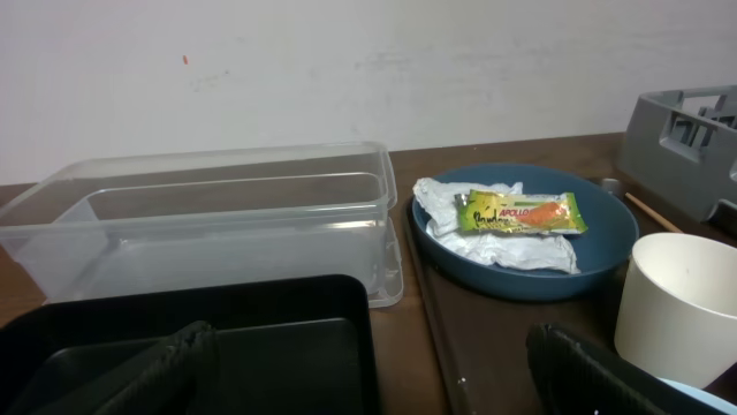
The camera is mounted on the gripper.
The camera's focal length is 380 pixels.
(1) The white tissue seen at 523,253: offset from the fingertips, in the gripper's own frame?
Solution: In the gripper frame, the offset from the fingertips to the white tissue seen at 523,253 is 14.8 centimetres right, 12.6 centimetres down and 23.5 centimetres forward.
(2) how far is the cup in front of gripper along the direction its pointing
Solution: The cup lies ahead of the gripper tips, along the gripper axis, by 9.1 centimetres.
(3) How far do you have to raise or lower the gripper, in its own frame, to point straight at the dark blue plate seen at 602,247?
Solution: The up/down move of the end effector in its own frame that lines it up with the dark blue plate seen at 602,247 is 11.1 centimetres down.
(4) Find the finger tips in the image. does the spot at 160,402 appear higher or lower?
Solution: In the image, the spot at 160,402 appears lower than the finger tips.
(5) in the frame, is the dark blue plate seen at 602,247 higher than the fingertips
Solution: Yes.
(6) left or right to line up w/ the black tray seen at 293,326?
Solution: Relative to the end effector, the black tray seen at 293,326 falls on the left.
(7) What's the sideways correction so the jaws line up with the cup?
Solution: The lateral shift required before the jaws line up with the cup is 17.5 centimetres right.
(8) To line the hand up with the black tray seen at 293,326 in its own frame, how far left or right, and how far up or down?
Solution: Aligning the claw with the black tray seen at 293,326 in the gripper's frame takes 6.5 centimetres left and 15.3 centimetres down.
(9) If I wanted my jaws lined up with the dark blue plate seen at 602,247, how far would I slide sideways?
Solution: The left/right displacement of the dark blue plate relative to the tool tip is 21.3 centimetres right.
